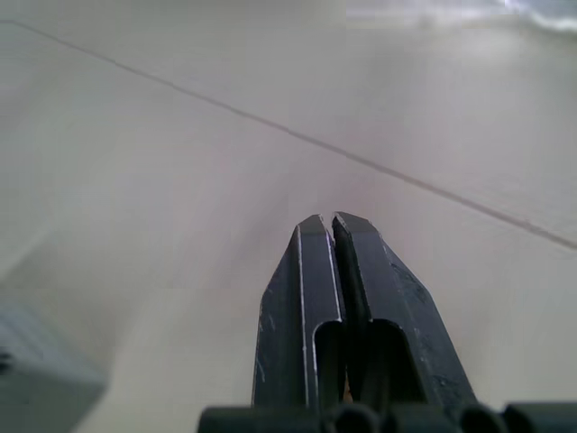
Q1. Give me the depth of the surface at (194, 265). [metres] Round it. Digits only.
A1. 0.16

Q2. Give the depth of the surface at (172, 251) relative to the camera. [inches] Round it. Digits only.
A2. 7

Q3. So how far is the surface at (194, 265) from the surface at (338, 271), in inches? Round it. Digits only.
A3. 4

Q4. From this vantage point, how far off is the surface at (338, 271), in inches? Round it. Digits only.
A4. 3

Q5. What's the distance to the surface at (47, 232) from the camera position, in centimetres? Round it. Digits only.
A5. 18

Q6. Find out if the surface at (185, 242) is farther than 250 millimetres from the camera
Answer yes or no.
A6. No.

